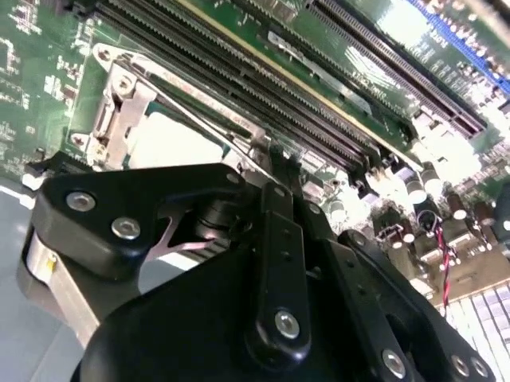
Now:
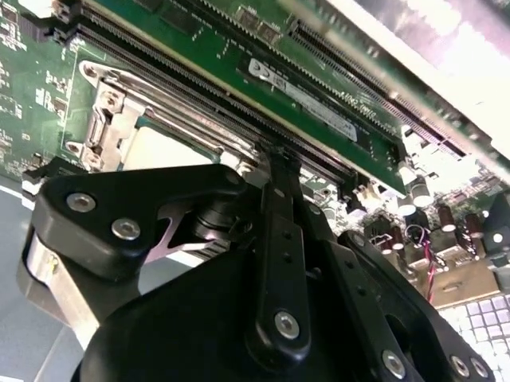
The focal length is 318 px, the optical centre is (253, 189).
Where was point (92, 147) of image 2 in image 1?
[99, 138]
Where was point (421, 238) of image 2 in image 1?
[434, 225]
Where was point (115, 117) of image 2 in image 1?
[124, 104]
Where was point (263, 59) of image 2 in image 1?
[279, 34]
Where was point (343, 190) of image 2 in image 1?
[354, 177]
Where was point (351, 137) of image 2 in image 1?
[366, 110]
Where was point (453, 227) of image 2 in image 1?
[464, 214]
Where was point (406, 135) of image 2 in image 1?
[415, 117]
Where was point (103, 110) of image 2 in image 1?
[113, 95]
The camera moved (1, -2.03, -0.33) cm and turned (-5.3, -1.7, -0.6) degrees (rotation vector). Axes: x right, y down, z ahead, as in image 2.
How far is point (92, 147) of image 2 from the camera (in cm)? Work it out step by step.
Match in image 1: (99, 138)
Lens distortion: small
Corrected for the turn = (99, 138) rotated by (5.3, 1.7, 0.6) degrees = (108, 107)
Parallax in y = 107 - 147 = -40 px
Pixels from centre = 107 - 189 = -82 px
Depth = (focal length * move down - pixels from centre * move ahead) / parallax = (318 * (-2.03) - (-82) * (-0.33)) / (-40) = (-645.54 - 27.06) / (-40) = -672.6 / (-40) = 16.8 cm
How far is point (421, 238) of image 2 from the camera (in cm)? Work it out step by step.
Match in image 1: (434, 225)
Lens distortion: small
Corrected for the turn = (434, 225) rotated by (5.3, 1.7, 0.6) degrees = (445, 198)
Parallax in y = 198 - 238 = -40 px
Pixels from centre = 198 - 189 = 9 px
Depth = (focal length * move down - pixels from centre * move ahead) / parallax = (318 * (-2.03) - 9 * (-0.33)) / (-40) = (-645.54 - (-2.97)) / (-40) = -642.57 / (-40) = 16.1 cm
